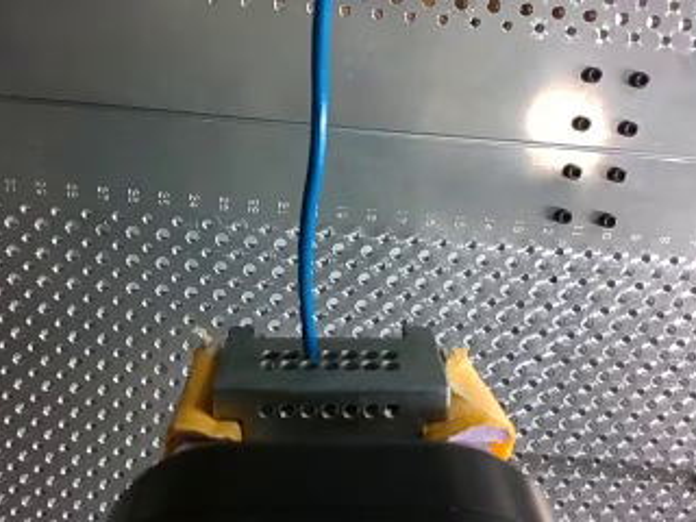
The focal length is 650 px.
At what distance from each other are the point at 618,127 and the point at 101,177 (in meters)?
0.338

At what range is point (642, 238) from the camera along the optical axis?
1.501ft

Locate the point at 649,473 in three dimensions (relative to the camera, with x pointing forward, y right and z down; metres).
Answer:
(0.511, 0.230, 0.163)

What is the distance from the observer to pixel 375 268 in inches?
17.89

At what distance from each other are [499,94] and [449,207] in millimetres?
78

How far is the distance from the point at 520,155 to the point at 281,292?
0.605 ft

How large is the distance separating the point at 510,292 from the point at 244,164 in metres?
0.204

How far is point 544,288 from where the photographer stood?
0.464 m

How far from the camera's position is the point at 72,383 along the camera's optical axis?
46.9 cm

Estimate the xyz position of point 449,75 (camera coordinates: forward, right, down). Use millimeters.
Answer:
(421, 63, -117)

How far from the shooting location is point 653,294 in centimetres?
47.0

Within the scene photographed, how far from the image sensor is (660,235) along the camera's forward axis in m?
0.457

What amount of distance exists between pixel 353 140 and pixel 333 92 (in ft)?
0.107

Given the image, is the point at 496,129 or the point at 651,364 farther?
the point at 651,364

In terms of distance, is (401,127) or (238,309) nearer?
(401,127)

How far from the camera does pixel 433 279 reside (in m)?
0.458

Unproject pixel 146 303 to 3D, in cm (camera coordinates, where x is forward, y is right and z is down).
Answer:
(45.5, -14.2, 3.0)

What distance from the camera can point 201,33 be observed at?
15.98 inches

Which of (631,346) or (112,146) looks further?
(631,346)

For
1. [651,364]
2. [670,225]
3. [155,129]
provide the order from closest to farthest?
[155,129]
[670,225]
[651,364]

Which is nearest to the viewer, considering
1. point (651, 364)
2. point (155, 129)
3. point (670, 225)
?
point (155, 129)

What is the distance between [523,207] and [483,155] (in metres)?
0.045

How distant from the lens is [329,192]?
43.8 cm
